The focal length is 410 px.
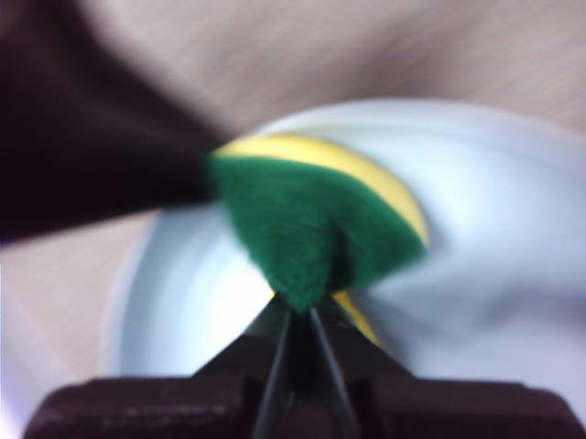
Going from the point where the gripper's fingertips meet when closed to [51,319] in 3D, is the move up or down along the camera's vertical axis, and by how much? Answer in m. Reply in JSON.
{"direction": "down", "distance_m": 0.045}

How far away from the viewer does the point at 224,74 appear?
0.306m

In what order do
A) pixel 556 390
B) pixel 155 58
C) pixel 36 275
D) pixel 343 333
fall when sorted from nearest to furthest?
pixel 343 333, pixel 556 390, pixel 36 275, pixel 155 58

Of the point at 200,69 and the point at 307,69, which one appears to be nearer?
the point at 307,69

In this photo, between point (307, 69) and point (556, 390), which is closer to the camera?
point (556, 390)

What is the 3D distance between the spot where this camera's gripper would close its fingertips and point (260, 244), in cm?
3.7

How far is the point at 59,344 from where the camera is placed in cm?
28.2

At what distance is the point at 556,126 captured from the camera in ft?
0.782

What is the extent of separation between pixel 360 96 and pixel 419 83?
0.038 meters

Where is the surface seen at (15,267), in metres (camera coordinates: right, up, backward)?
(-0.211, -0.037, -0.307)

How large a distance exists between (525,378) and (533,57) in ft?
0.615

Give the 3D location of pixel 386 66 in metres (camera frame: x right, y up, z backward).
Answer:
(0.057, 0.101, -0.275)

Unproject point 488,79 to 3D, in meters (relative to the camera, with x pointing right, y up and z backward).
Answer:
(0.116, 0.086, -0.256)

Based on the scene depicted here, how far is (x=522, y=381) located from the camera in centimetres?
20.5

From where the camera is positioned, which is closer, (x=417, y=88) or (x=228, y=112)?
(x=417, y=88)

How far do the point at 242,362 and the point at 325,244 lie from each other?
7.4 cm

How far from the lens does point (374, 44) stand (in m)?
0.282

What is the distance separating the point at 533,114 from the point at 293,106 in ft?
0.485

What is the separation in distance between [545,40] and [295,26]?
0.164m

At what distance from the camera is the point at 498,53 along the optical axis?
0.260 metres

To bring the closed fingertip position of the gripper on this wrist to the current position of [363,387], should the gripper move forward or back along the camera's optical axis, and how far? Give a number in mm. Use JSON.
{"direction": "back", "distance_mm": 70}

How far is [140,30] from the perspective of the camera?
338 mm

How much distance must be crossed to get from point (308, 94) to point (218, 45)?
0.088m

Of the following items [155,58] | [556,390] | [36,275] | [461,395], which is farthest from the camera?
[155,58]

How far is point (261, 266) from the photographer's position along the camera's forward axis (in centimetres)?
14.8

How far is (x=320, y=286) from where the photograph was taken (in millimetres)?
125

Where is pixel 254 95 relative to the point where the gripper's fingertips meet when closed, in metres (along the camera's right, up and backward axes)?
(-0.033, 0.114, -0.161)
